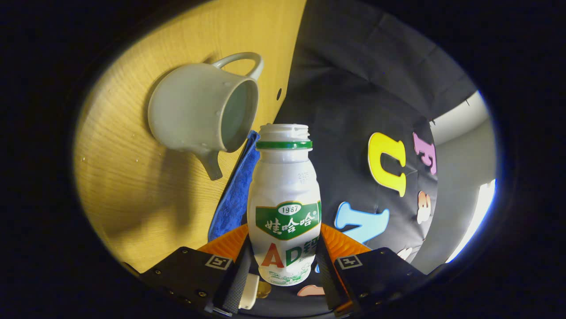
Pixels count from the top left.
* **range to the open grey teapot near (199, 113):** 7 centimeters.
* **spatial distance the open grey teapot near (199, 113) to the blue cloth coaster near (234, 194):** 27 centimeters.
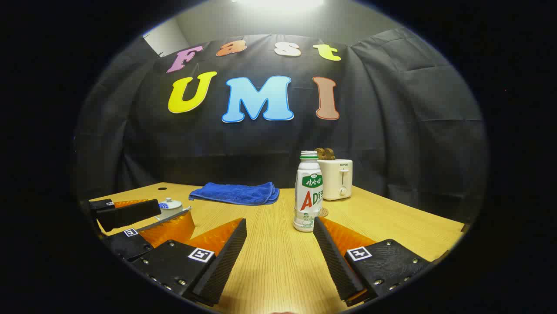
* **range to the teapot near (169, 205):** 23 centimeters.
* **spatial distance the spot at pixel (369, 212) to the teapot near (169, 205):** 55 centimeters.
